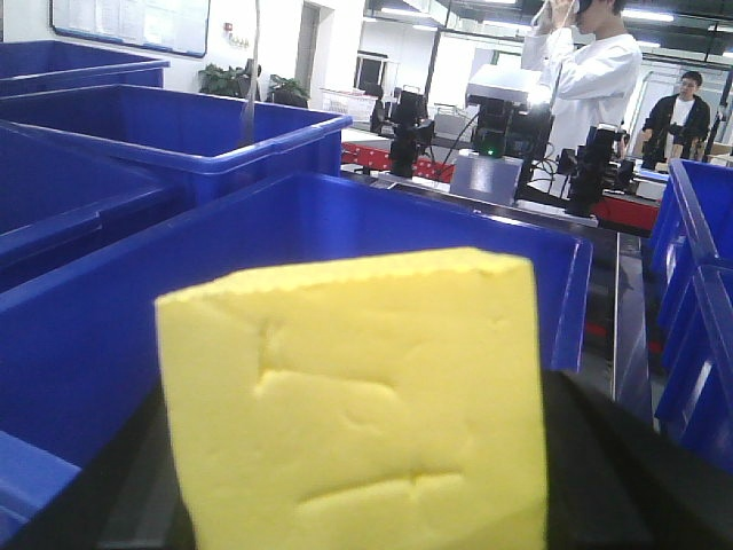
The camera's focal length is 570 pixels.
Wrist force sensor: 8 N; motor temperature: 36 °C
Input: Does the blue bin at x=343, y=219 appear closer to the camera than point x=493, y=424 in this picture? True or false?
Output: False
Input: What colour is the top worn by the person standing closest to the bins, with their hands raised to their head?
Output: That person's top is white.
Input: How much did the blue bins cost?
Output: Can't tell from the photo.
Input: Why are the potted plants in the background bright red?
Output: They aren't red; the plants in the background have green leaves.
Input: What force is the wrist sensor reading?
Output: 8 N
